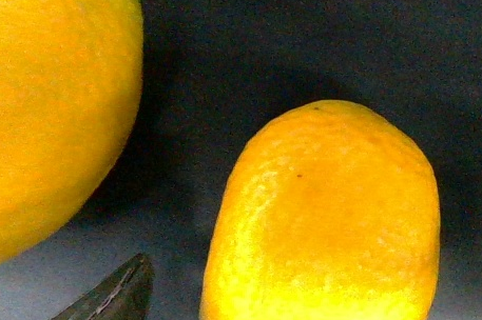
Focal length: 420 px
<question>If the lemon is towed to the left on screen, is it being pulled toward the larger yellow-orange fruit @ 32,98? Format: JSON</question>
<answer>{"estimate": "yes"}</answer>
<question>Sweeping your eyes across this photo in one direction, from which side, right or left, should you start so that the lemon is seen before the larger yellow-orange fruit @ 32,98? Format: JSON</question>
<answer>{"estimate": "right"}</answer>
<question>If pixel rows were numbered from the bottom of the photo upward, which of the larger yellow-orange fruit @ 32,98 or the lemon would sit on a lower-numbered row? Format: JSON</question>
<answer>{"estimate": "the lemon"}</answer>
